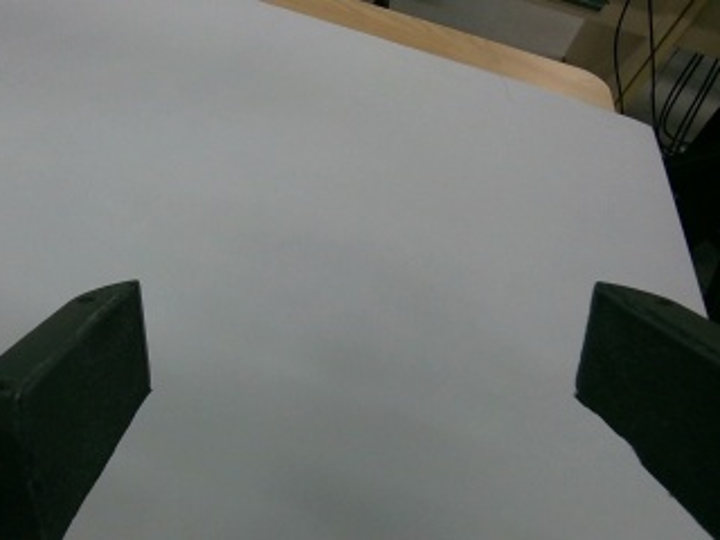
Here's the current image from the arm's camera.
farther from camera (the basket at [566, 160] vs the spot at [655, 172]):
Basket not visible.
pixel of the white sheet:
[293, 203]
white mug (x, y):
No white mug in this image.
